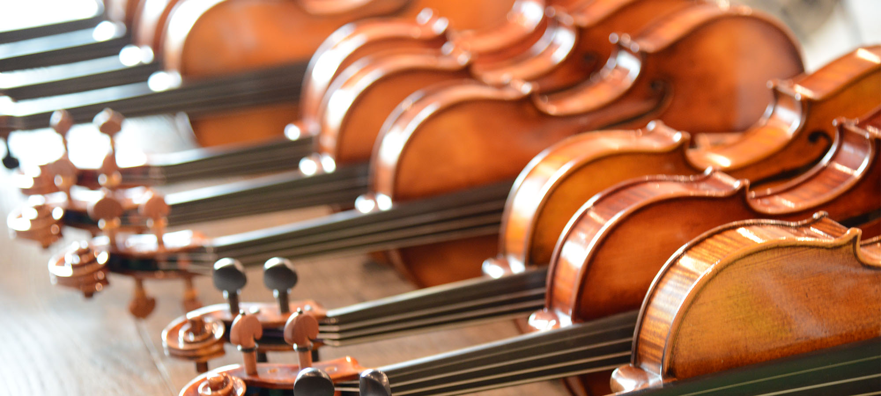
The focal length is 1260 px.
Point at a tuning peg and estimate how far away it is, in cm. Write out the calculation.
Location: (109, 161)
Opposite edges: (108, 108), (110, 187)
Size in pixels = √((110 - 108)² + (187 - 108)²) = 79 px
Physical size ≈ 6.2 cm
Depth = focal length × physical size / size in pixels = 1260 × 6.2 / 79 = 98.9 cm
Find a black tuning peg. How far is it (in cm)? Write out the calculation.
Location: (230, 280)
Opposite edges: (226, 257), (234, 314)
Size in pixels = √((234 - 226)² + (314 - 257)²) = 58 px
Physical size ≈ 3.5 cm
Depth = focal length × physical size / size in pixels = 1260 × 3.5 / 58 = 76.0 cm
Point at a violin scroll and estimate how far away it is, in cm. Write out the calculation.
Location: (194, 339)
Opposite edges: (162, 342), (223, 338)
Size in pixels = √((223 - 162)² + (342 - 338)²) = 61 px
Physical size ≈ 3.8 cm
Depth = focal length × physical size / size in pixels = 1260 × 3.8 / 61 = 78.5 cm
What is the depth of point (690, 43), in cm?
104.3
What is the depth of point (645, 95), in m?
1.051
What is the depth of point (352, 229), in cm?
95.5
